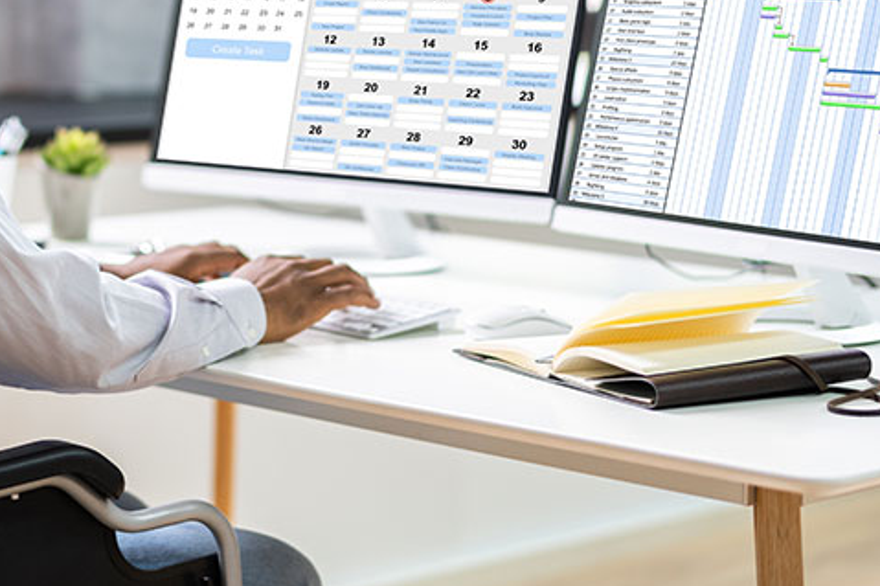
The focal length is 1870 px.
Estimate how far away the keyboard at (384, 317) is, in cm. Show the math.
Opposite edges: (322, 332), (449, 306)
Real span ≈ 12.7 cm
Span in the image = sqrt((449 - 322)^2 + (332 - 306)^2) = 130 px
Depth = focal length * real span / span in the image = 1870 * 12.7 / 130 = 182.7 cm
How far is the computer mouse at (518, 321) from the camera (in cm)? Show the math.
Opposite edges: (466, 330), (572, 327)
Real span ≈ 10.3 cm
Span in the image = sqrt((572 - 466)^2 + (330 - 327)^2) = 106 px
Depth = focal length * real span / span in the image = 1870 * 10.3 / 106 = 181.7 cm
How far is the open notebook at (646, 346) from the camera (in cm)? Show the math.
Opposite edges: (459, 351), (872, 361)
Real span ≈ 35.2 cm
Span in the image = sqrt((872 - 459)^2 + (361 - 351)^2) = 413 px
Depth = focal length * real span / span in the image = 1870 * 35.2 / 413 = 159.4 cm
